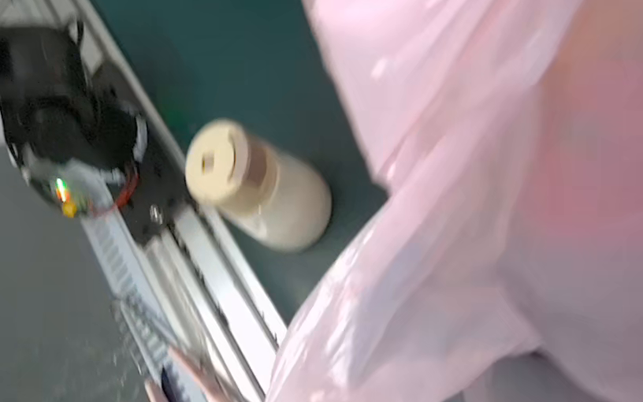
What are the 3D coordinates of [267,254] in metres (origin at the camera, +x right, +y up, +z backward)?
(-0.046, -0.041, -0.427)

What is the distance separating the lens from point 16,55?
0.37 meters

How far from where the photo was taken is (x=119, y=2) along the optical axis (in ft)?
1.92

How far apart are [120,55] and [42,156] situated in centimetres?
19.9

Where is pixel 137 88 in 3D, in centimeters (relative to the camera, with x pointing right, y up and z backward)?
(-19.1, 10.8, -53.1)

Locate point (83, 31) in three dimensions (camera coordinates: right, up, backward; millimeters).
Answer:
(-277, 183, -591)

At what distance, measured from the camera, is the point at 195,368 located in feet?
1.35

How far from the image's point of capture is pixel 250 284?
1.398 feet

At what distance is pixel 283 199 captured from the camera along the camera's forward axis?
362 millimetres

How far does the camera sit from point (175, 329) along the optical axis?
0.44 m

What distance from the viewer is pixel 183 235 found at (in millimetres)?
464

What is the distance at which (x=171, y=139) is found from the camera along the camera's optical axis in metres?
0.49

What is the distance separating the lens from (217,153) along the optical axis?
0.33m

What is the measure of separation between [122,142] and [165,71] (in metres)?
0.11
